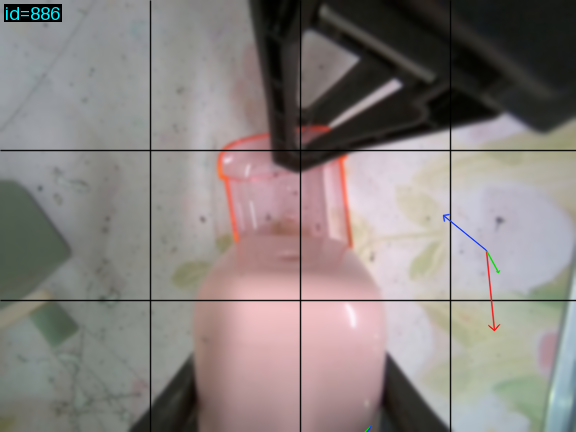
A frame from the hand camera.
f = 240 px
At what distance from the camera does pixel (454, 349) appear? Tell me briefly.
Estimated at 14.6cm.

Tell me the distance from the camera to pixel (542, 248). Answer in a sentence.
It's roughly 13.9cm from the lens.

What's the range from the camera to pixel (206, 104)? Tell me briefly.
Maybe 13.2cm.

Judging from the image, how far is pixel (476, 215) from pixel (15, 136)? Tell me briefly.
About 26.4cm.

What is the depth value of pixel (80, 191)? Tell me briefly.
13.8cm from the camera.

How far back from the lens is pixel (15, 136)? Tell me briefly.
Depth: 13.5cm.

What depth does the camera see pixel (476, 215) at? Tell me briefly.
Close to 13.7cm.

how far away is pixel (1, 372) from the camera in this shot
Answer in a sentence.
It's about 15.2cm away.

